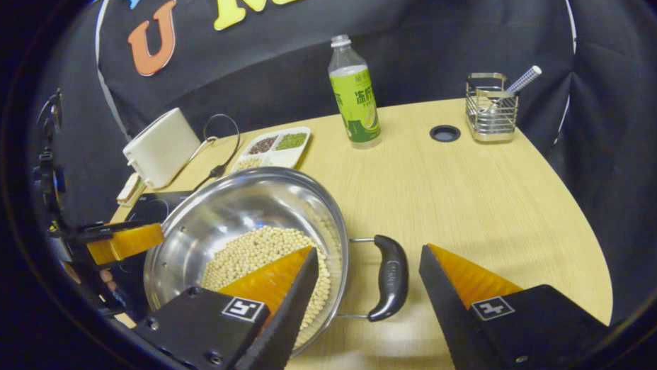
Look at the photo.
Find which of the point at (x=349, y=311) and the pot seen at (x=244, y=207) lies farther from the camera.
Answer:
That would be the pot seen at (x=244, y=207).
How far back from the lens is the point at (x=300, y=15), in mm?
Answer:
Around 445 mm.
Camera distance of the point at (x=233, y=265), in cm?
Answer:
Approximately 25.6 cm.
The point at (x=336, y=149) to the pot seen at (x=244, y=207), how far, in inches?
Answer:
Just about 8.2 in.
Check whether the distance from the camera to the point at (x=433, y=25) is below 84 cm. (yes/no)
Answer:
Yes
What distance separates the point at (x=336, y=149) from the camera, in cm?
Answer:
Close to 41.7 cm.
